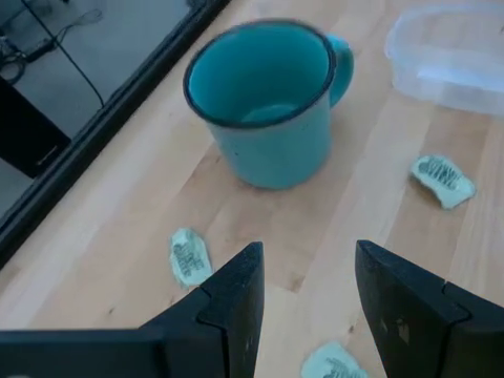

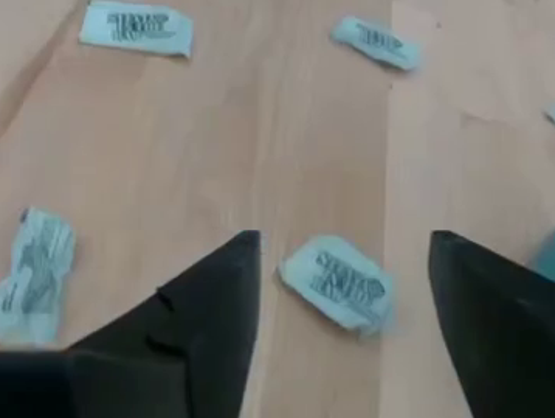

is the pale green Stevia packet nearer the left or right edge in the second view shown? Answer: left
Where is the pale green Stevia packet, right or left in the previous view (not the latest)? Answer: right
